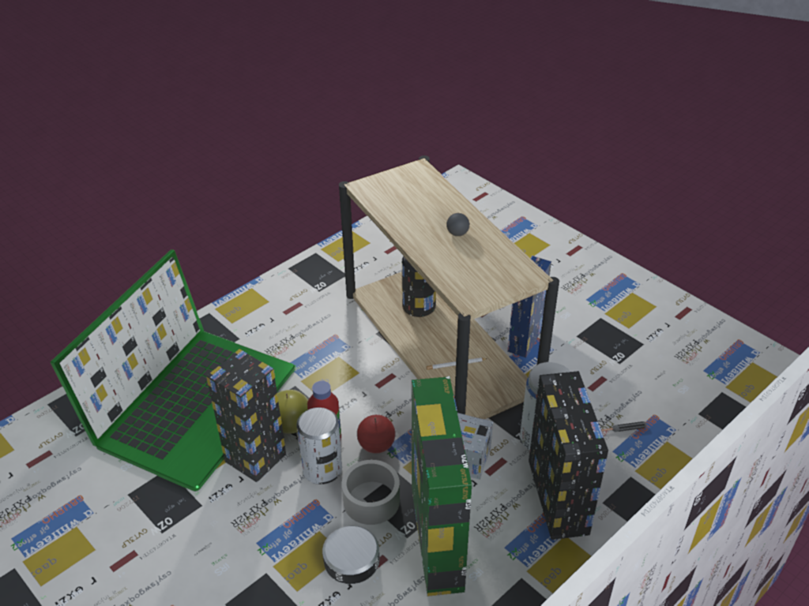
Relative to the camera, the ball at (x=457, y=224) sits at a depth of 1.55m.
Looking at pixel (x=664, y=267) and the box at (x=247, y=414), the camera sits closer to the box at (x=247, y=414).
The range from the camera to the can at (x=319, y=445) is 1.46m.
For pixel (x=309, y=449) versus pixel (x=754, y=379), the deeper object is pixel (x=754, y=379).
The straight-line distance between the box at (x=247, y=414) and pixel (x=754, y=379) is 0.92m.
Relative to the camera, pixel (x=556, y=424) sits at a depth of 1.35m.
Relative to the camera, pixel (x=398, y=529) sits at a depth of 1.46m.
